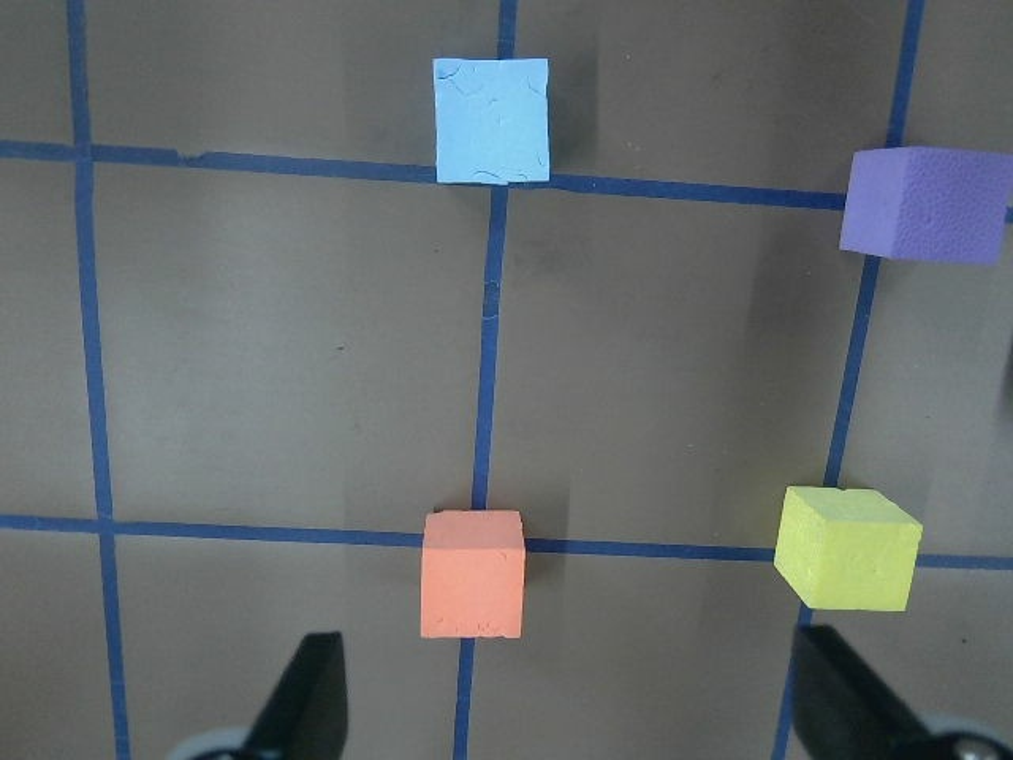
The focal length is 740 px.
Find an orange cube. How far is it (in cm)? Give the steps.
Location: (472, 550)
Opposite edges: (473, 512), (473, 637)
Size in the image = 637 - 512 = 125 px
True size ≈ 7.7 cm
Distance from the camera = focal length × true size / size in the image = 740 × 7.7 / 125 = 45.6 cm
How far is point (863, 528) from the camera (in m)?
0.44
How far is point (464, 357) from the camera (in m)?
0.47
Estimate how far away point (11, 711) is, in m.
0.52
